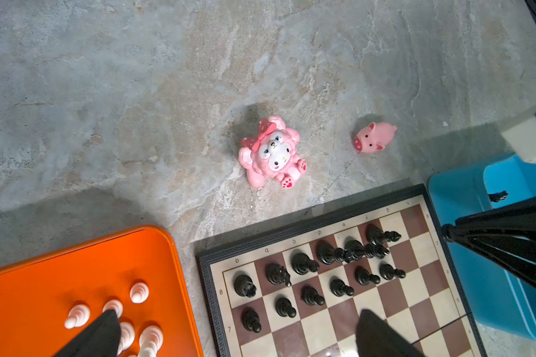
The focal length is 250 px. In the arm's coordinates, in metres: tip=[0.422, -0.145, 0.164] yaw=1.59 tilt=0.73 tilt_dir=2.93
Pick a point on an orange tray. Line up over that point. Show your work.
Orange tray: at (5, 296)
Spot straight below the gripper: (204, 276)
Gap right in the picture: about -0.159 m
Gap up in the picture: about -0.012 m
Picture right, in the arm's axes = (cos(yaw), sin(yaw)) = (cos(1.59), sin(1.59)) = (-0.019, 1.000)
Picture up, in the arm's axes = (-sin(yaw), cos(yaw)) = (-1.000, -0.019)
Move = gap right * picture right + gap up * picture up = -0.159 * (-0.019, 1.000) + (-0.012) * (-1.000, -0.019) = (0.015, -0.159) m
New position = tip + move = (0.422, -0.145) + (0.015, -0.159) = (0.437, -0.304) m
Distance to move = sqrt(0.015^2 + (-0.159)^2) = 0.160 m
Lined up before moving (within 0.02 m)? 0.160 >= 0.02, so no
